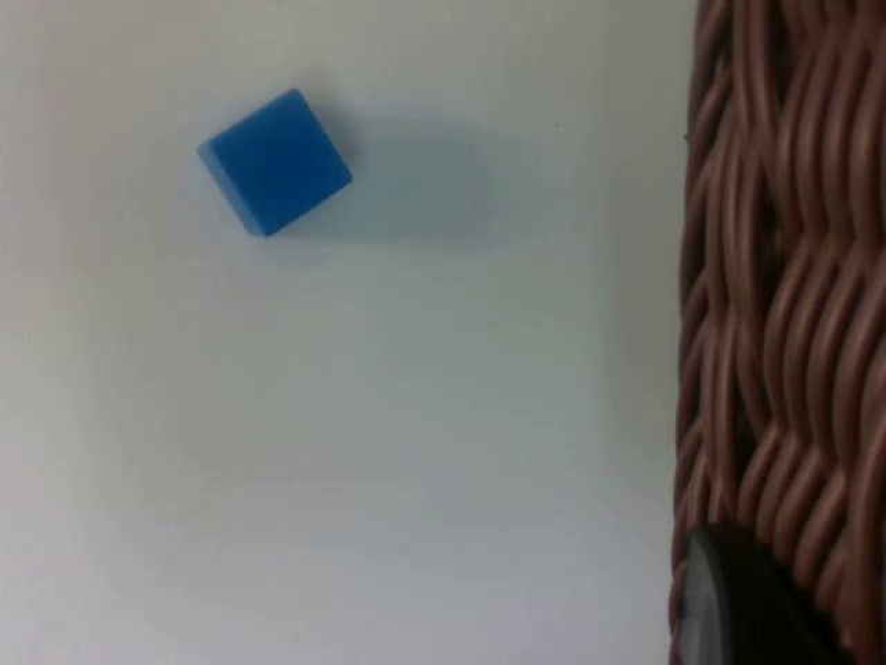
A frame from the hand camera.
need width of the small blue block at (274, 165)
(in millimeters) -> 34 mm
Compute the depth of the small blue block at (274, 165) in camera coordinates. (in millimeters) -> 240 mm
